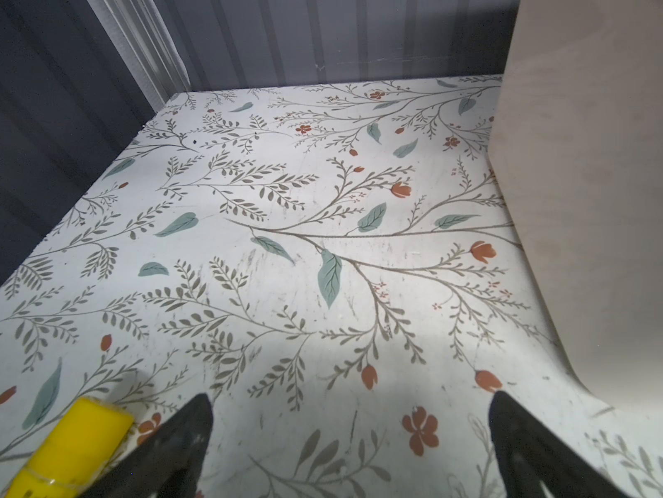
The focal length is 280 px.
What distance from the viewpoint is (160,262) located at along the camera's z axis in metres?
0.205

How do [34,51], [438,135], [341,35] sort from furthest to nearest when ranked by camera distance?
[341,35] → [34,51] → [438,135]

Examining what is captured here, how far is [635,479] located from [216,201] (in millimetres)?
280

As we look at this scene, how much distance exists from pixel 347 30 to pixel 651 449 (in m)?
0.410

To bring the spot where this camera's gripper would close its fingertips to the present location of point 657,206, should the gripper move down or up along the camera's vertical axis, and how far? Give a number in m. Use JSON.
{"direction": "up", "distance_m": 0.062}

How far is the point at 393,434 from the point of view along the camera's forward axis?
125 millimetres

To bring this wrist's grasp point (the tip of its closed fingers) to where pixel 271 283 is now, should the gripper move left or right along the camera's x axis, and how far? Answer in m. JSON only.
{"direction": "left", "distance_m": 0.043}

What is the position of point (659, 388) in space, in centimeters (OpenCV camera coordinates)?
(11.5, 4.5, 9.0)

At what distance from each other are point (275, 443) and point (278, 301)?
0.069m

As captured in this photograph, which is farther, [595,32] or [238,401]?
[238,401]

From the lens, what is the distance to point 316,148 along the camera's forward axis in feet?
0.854

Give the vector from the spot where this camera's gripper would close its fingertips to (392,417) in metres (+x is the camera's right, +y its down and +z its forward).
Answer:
(0.023, 0.022, 0.035)

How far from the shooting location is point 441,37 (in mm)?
323

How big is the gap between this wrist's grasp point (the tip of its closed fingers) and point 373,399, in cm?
4.6

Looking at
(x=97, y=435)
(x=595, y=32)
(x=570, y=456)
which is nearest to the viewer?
(x=570, y=456)

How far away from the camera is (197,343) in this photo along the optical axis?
0.165 m

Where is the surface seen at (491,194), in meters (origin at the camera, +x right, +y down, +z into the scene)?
(0.117, -0.038, 0.197)

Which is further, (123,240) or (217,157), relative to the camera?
(217,157)

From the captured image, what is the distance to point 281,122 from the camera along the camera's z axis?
0.296 meters

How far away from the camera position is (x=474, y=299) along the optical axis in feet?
0.506

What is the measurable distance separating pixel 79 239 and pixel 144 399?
0.492 ft

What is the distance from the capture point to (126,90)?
0.359 meters

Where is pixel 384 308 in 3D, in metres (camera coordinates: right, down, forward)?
(0.031, 0.032, 0.160)

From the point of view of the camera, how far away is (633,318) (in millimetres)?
87

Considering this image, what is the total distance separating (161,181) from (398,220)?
213 mm

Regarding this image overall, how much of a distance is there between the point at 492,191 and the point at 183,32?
1.342ft

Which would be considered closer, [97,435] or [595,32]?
[595,32]
